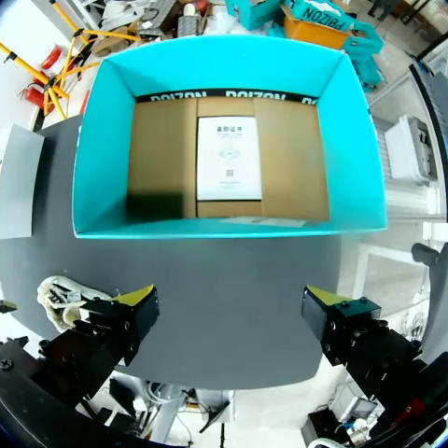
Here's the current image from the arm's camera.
1. Which is farther out, the teal shoebox at (253, 64) or the white label at (228, 159)?
The white label
2. How wide does the white label at (228, 159) measure, in inches?
4.4 in
